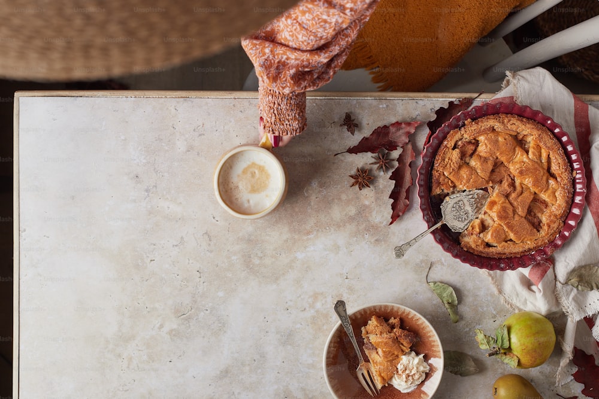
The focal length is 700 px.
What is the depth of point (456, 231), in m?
1.112
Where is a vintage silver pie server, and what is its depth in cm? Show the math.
Location: (453, 215)
Edge pixels: (396, 254), (486, 192)
Span in the image = sqrt((486 - 396)^2 + (254 - 192)^2) = 109 px
True span: about 17.2 cm
Distance from the camera = focal length * true span / span in the image = 700 * 17.2 / 109 = 110.5 cm
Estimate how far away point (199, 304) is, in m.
1.196
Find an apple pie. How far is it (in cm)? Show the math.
Location: (507, 183)
Edge pixels: (471, 121), (542, 245)
Span in the image = sqrt((542 - 471)^2 + (245 - 121)^2) = 143 px
True span: about 22.5 cm
Distance from the camera = focal length * true span / span in the image = 700 * 22.5 / 143 = 110.1 cm
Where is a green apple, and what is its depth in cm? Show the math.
Location: (520, 340)
Edge pixels: (478, 344), (554, 337)
Span in the image = sqrt((554 - 478)^2 + (344 - 337)^2) = 76 px
True span: about 12.5 cm
Distance from the camera = focal length * true span / span in the image = 700 * 12.5 / 76 = 115.1 cm
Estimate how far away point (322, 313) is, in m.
1.201
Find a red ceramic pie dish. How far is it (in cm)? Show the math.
Location: (445, 231)
Edge pixels: (417, 182), (586, 192)
Span in the image = sqrt((586 - 417)^2 + (192 - 182)^2) = 169 px
True span: about 26.6 cm
Distance from the camera = focal length * true span / span in the image = 700 * 26.6 / 169 = 110.2 cm
